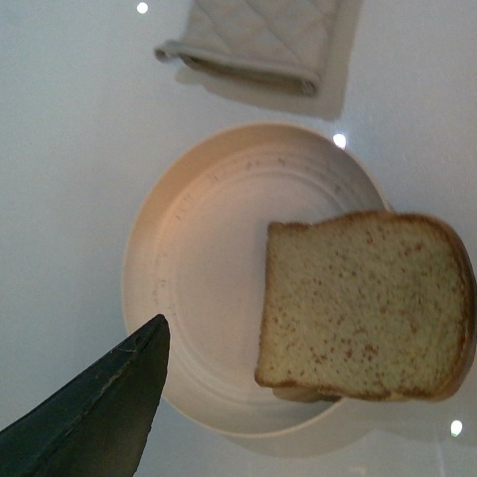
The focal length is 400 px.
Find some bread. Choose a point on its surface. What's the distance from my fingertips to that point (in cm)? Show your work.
Where the fingertips would meet: pixel (330, 332), depth ≈ 10.0 cm
Bread: pixel (371, 315), depth ≈ 22.5 cm
Forward = object depth - fingertip depth = 22.5 - 10.0 = 12.5 cm
Right of the fingertips ≈ 3.3 cm
Down from the fingertips ≈ 1.9 cm
Distance = √(forward² + right² + down²) = √(12.5² + 3.3² + 1.9²) = 13.1 cm
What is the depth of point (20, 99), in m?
0.475
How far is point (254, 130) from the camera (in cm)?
30.2
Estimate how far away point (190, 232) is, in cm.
33.2
